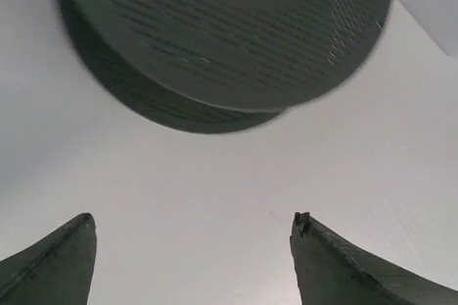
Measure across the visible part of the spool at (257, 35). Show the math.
Real size ≈ 18.9 cm
Opposite edges: (69, 35), (380, 35)
Size in pixels = 380 - 69 = 311 px
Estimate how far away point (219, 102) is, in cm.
21.4
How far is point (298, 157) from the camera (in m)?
0.300
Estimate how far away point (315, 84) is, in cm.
23.2
